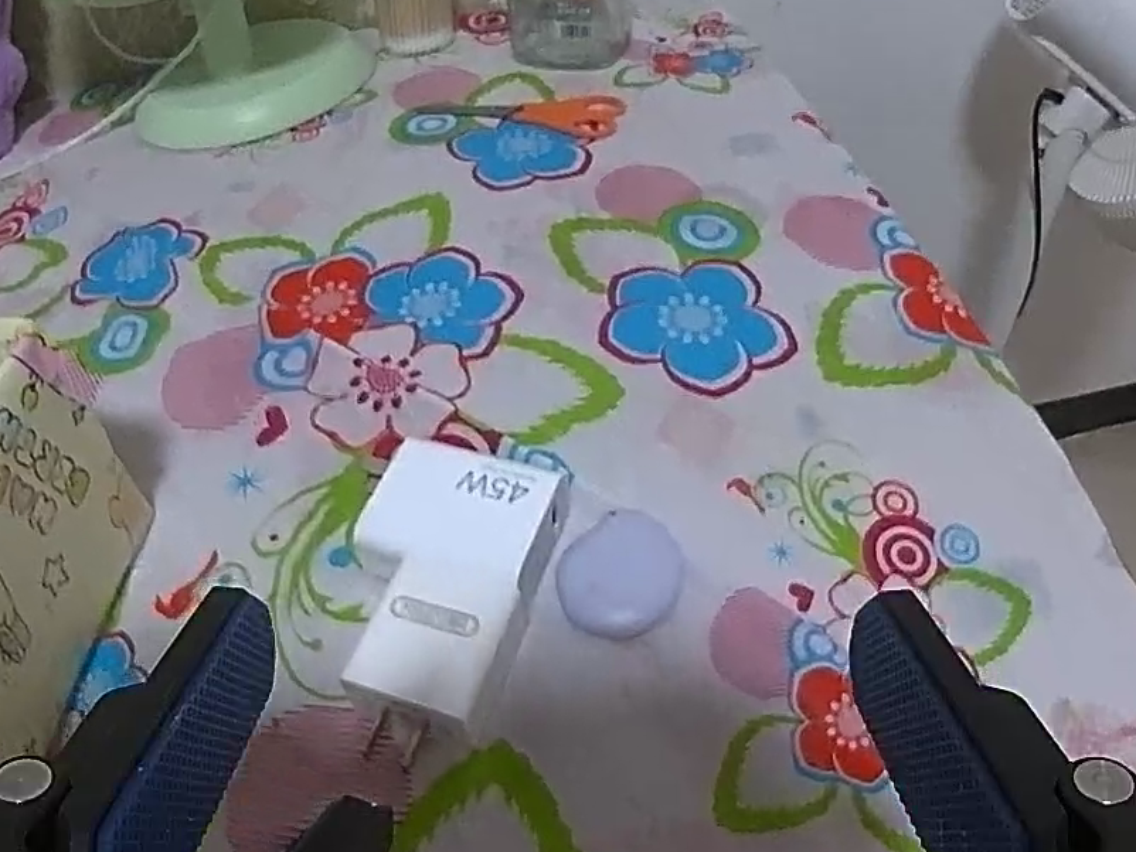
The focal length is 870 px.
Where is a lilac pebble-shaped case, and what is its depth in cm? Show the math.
Location: (621, 573)
Endpoints: (568, 621), (670, 536)
Apparent span = √((670 − 568)² + (621 − 536)²) = 133 px
Real span ≈ 4.2 cm
Distance from the camera = focal length × real span / apparent span = 870 × 4.2 / 133 = 27.5 cm
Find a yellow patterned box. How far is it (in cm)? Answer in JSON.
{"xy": [30, 521], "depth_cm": 22.3}
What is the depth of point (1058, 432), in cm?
120.0
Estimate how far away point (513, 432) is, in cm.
32.1
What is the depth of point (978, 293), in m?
0.946
